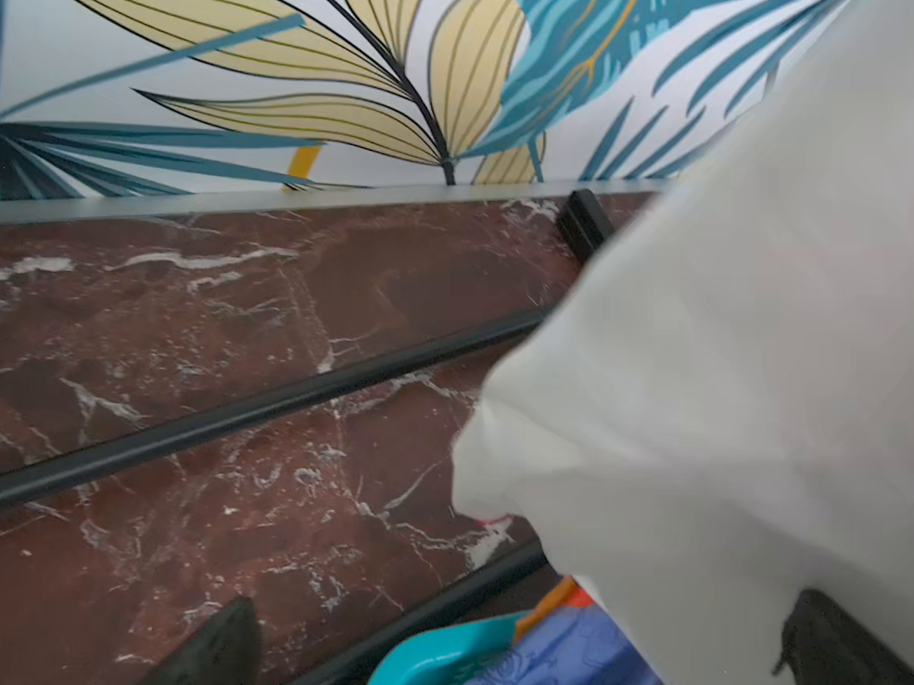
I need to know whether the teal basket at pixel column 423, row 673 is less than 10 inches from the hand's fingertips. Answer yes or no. yes
